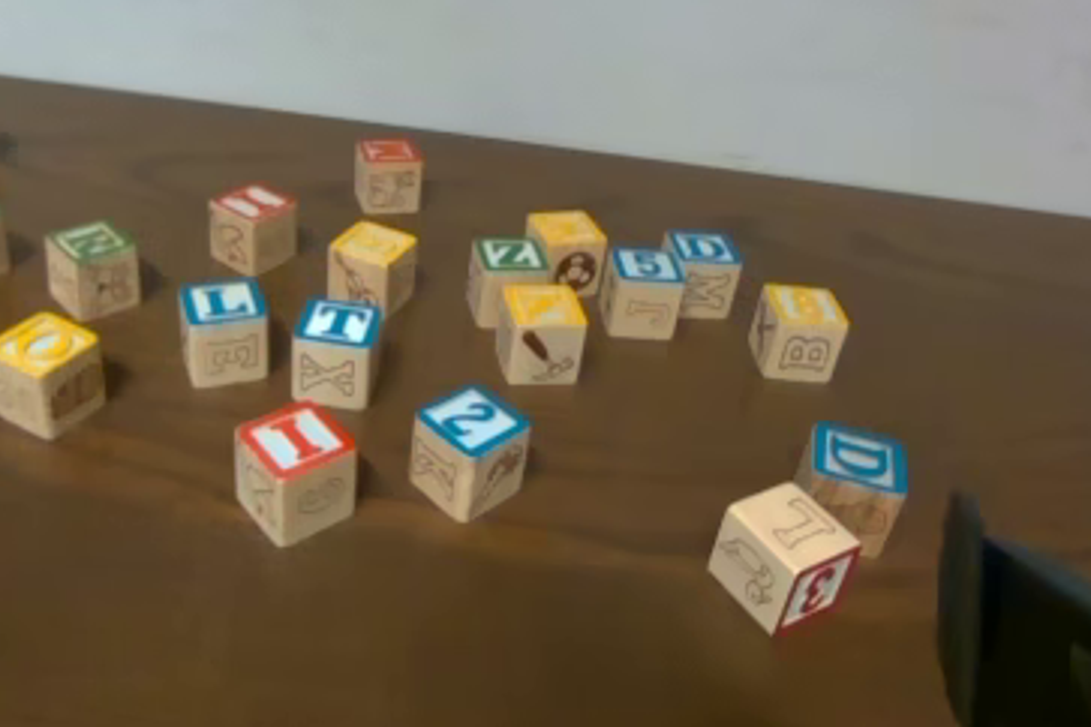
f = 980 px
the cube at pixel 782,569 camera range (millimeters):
293
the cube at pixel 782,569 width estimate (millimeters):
45
